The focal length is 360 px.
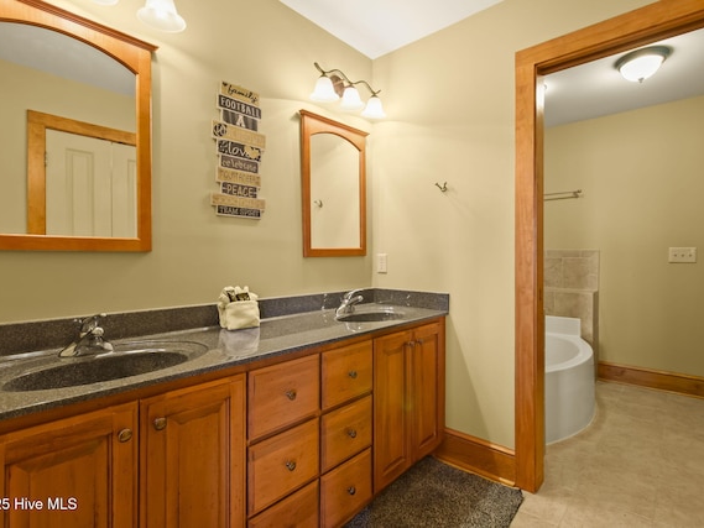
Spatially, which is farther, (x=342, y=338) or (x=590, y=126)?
(x=590, y=126)

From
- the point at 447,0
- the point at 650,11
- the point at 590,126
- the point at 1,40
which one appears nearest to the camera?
the point at 1,40

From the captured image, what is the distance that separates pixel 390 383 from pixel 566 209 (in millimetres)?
2932

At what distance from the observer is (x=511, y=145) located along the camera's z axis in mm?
1831

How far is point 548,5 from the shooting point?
1719mm

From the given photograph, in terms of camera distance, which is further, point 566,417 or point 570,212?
point 570,212

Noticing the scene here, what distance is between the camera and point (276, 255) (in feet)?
6.23

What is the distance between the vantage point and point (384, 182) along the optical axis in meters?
2.40

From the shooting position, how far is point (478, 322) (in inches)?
77.6

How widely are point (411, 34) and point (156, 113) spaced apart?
1.58 meters

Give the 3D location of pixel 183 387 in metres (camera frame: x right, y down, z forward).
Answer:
(-0.47, 0.35, 1.02)

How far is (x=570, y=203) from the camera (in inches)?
138

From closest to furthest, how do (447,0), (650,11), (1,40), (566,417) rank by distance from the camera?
(1,40), (650,11), (447,0), (566,417)

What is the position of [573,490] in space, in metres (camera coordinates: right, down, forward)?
(1.12, 1.15, 1.78)

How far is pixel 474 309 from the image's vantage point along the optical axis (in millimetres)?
1986

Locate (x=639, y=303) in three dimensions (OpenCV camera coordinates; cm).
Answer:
(262, 36, 319)

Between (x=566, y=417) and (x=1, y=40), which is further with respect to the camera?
(x=566, y=417)

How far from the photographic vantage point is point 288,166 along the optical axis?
6.37 feet

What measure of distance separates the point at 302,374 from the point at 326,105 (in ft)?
5.20

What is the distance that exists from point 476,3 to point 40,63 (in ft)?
6.52

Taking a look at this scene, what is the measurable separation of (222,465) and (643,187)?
12.7 feet

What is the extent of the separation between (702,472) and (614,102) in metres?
2.81

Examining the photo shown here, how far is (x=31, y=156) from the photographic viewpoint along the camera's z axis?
3.95 feet
